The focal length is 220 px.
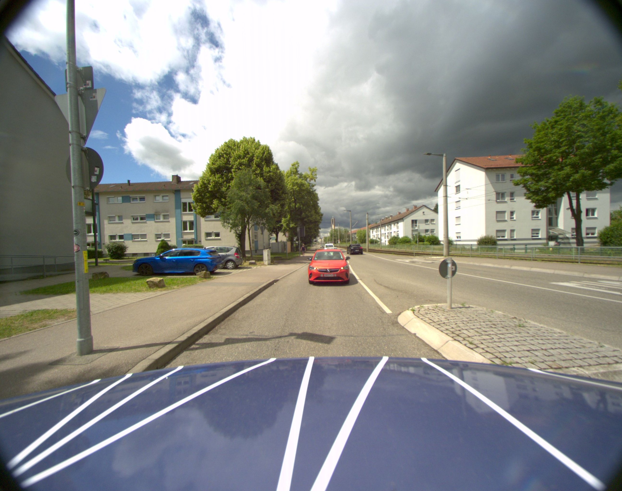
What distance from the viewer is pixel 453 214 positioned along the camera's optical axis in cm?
3956

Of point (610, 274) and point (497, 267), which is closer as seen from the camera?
point (610, 274)

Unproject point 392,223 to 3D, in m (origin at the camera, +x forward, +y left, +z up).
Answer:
(71.02, -26.25, 8.02)

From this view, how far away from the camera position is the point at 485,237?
29849mm

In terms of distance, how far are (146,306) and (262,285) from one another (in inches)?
155

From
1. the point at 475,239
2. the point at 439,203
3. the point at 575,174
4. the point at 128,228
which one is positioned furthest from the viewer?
the point at 439,203

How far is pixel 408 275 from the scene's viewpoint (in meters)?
11.1

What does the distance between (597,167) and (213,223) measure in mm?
38769

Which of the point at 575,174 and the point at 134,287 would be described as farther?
the point at 575,174

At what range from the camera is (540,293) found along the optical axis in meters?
6.82

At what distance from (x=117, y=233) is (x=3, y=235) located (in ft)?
77.4

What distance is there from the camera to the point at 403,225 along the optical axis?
61.4 meters

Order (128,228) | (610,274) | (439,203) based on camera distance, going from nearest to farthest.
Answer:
1. (610,274)
2. (128,228)
3. (439,203)

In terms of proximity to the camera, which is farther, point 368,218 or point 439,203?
point 439,203

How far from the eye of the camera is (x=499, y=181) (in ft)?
103

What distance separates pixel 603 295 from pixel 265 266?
16.1m

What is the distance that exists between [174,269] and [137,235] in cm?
2619

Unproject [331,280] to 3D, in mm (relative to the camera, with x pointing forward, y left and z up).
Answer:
(8778, -781, -1303)

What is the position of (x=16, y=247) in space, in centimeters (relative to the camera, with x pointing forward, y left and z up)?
(1092, 1479, 4)

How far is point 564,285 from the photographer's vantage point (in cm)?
771

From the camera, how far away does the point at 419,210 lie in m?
60.2

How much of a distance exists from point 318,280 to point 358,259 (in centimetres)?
1514

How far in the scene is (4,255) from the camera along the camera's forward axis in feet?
34.3
